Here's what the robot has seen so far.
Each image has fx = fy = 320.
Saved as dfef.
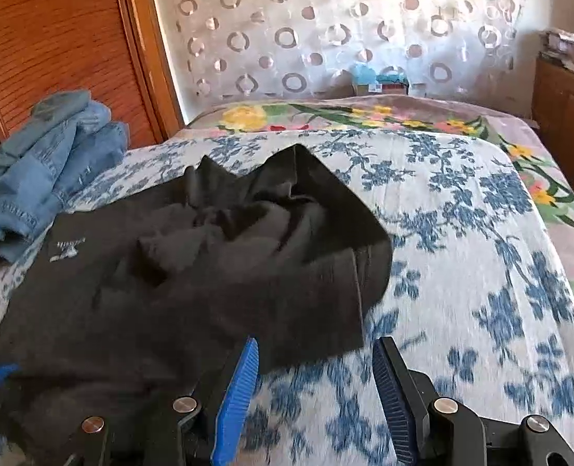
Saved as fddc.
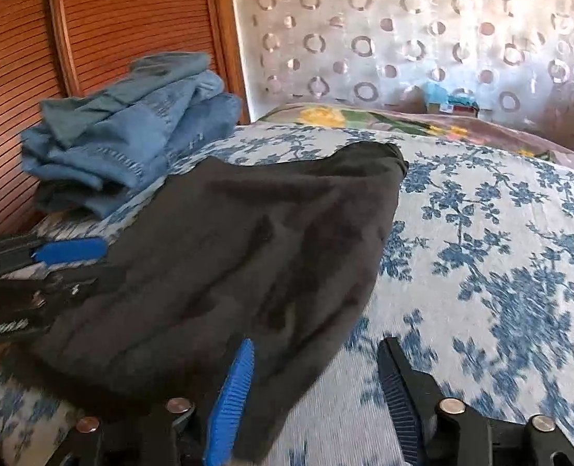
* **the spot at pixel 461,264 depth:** 189 mm.
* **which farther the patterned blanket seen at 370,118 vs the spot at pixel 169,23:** The patterned blanket seen at 370,118.
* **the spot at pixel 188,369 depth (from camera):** 137 mm.
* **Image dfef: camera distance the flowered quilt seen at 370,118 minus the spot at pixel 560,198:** 484 mm.
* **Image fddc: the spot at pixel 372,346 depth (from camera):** 153 mm.
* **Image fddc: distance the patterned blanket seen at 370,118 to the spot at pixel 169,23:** 863 mm.
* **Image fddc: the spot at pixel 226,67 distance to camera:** 1257 mm.
